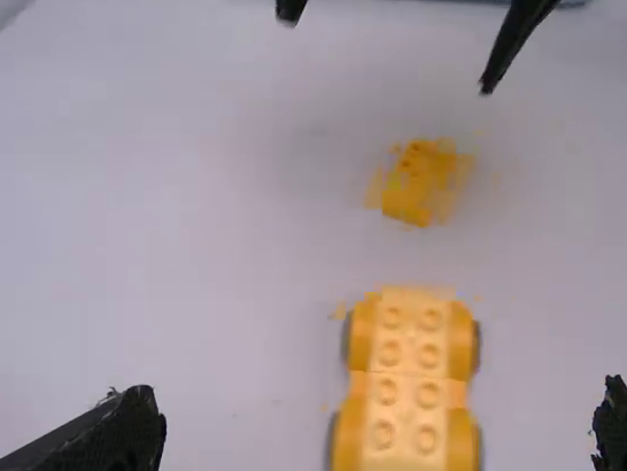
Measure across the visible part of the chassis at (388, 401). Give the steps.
True size ≈ 5.0 cm
Edges: (344, 400), (468, 405)
Size in pixels = √((468 - 344)² + (405 - 400)²) = 124 px
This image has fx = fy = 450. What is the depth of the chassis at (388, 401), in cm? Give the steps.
Depth = focal length · true size / size in pixels = 450 · 5.0 / 124 = 18.1 cm
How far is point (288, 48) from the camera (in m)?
0.383
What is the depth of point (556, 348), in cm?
22.2
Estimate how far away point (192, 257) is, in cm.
26.2
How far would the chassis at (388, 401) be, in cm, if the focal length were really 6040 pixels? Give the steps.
Depth = focal length · true size / size in pixels = 6040 · 5.0 / 124 = 243.5 cm
